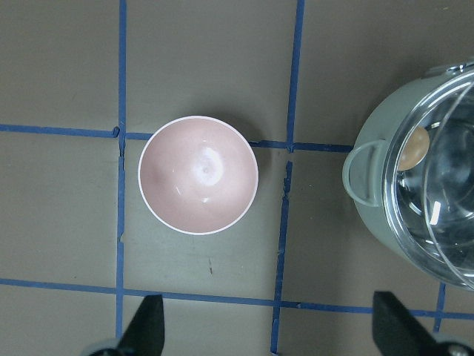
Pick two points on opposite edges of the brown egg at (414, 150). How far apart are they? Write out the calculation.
Actual span ≈ 5.2 cm
Opposite edges: (405, 170), (425, 130)
Span in the image = sqrt((425 - 405)^2 + (170 - 130)^2) = 45 px
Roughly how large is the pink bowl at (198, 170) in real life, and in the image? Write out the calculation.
Actual span ≈ 14.8 cm
Opposite edges: (138, 175), (258, 175)
Span in the image = 258 - 138 = 120 px
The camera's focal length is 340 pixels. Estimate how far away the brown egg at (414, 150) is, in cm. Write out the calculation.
Distance = focal length * actual span / span in the image = 340 * 5.2 / 45 = 39.3 cm
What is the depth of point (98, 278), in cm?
51.9
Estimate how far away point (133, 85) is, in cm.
47.7
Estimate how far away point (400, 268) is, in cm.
49.9
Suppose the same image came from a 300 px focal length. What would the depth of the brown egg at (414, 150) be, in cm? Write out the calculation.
Distance = focal length * actual span / span in the image = 300 * 5.2 / 45 = 34.7 cm
